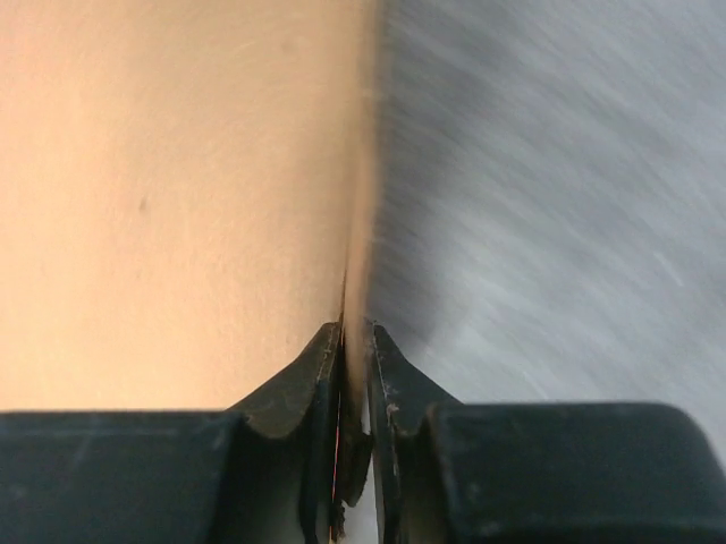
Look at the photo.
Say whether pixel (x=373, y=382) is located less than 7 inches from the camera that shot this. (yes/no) yes
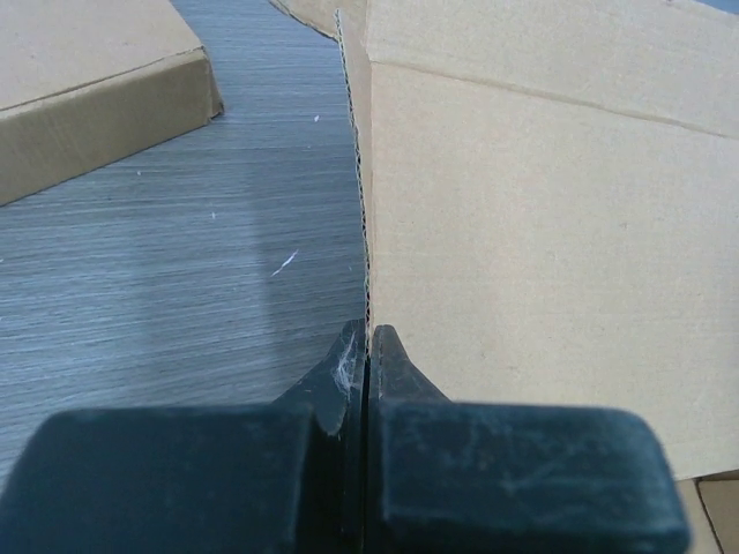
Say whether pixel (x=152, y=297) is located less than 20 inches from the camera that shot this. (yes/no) yes
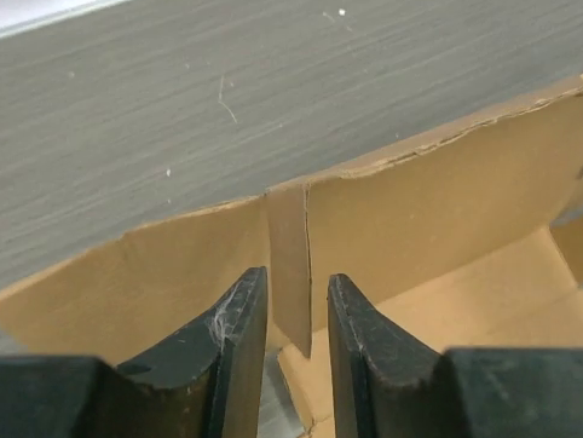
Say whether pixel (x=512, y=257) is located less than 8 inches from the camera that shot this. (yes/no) no
